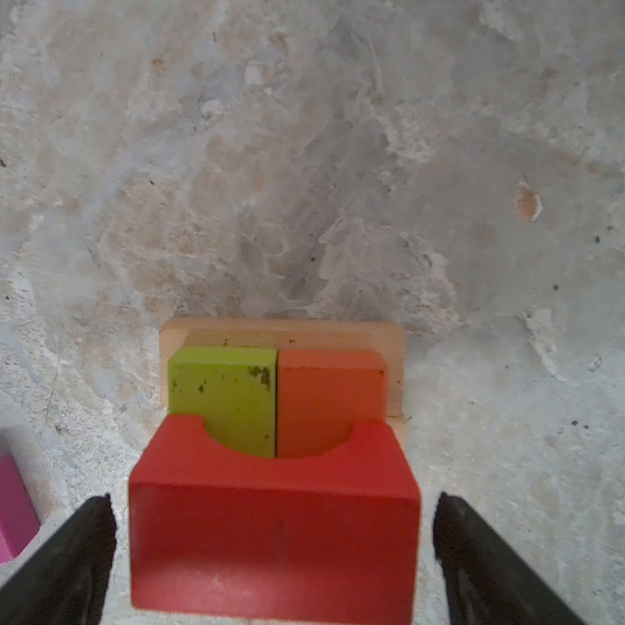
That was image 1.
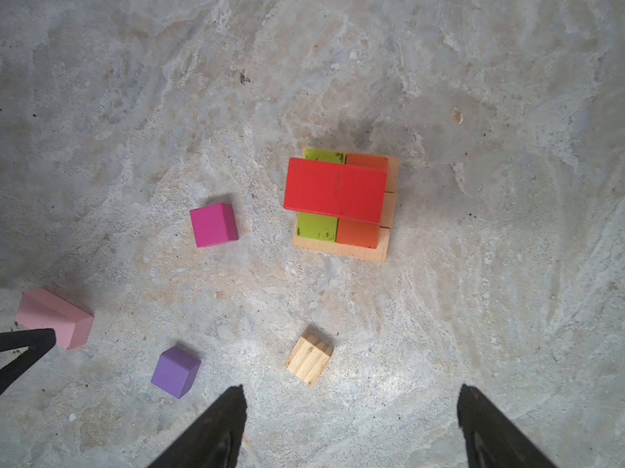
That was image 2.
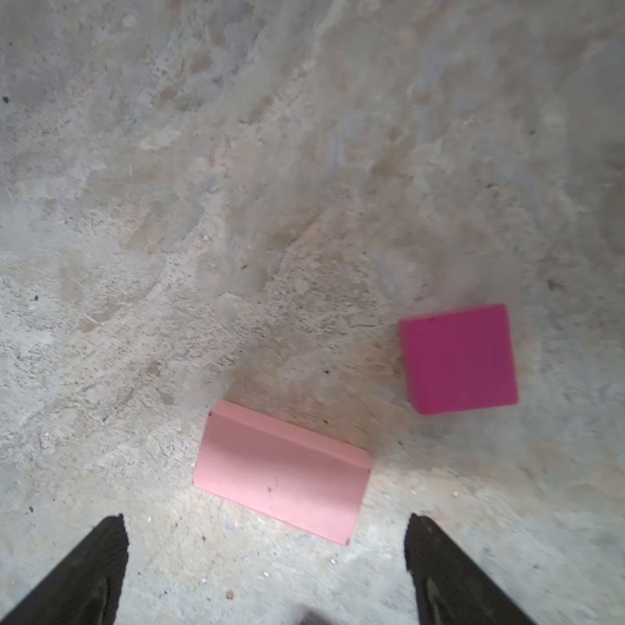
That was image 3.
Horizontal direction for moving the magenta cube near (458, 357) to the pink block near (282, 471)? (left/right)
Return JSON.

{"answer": "left"}

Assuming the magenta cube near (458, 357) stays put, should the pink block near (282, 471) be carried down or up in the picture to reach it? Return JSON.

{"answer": "up"}

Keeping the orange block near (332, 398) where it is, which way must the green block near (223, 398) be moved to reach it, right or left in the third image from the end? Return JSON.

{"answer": "right"}

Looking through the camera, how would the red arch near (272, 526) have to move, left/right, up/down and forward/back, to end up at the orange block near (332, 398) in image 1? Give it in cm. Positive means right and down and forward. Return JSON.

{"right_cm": 1.6, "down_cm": -1.7, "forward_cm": 2.7}

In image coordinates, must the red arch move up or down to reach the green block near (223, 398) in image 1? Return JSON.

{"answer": "up"}

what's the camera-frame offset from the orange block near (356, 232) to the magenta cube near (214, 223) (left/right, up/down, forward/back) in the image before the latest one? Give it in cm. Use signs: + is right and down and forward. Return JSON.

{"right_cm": -11.6, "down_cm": -1.0, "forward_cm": 2.8}

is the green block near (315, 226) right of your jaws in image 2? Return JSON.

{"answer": false}

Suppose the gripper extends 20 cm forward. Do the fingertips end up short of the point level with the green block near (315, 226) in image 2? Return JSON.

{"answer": false}

